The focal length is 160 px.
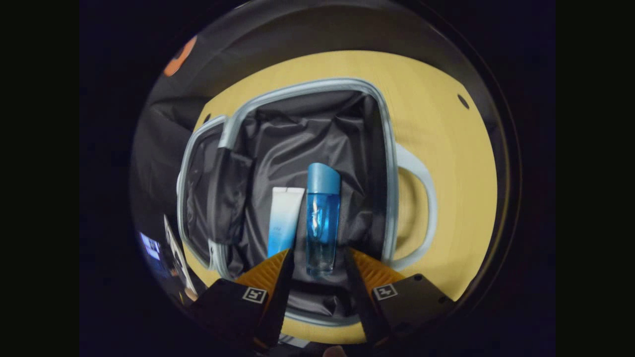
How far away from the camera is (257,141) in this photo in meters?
0.256

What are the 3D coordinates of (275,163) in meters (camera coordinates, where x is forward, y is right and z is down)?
(0.240, -0.060, -0.053)

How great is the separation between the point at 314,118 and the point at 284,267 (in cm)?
22.2

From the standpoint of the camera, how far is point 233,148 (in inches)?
9.30

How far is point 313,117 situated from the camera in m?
0.220

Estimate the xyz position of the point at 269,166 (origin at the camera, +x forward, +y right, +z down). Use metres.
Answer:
(0.244, -0.070, -0.048)

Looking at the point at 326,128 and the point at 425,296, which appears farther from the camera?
the point at 326,128

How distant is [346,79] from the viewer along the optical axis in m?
0.156

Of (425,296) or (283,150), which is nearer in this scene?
(425,296)

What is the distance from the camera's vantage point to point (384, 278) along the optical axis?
86 mm

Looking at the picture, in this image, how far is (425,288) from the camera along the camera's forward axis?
59mm

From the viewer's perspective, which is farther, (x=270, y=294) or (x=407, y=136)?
(x=407, y=136)

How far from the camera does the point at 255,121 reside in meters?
0.246

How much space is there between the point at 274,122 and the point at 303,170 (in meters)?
0.116

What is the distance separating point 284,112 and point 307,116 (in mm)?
40

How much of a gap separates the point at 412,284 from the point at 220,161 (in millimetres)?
277

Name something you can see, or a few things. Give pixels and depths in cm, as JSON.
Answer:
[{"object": "suitcase", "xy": [317, 124], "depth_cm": 22.0}]

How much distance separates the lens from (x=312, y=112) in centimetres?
21.2
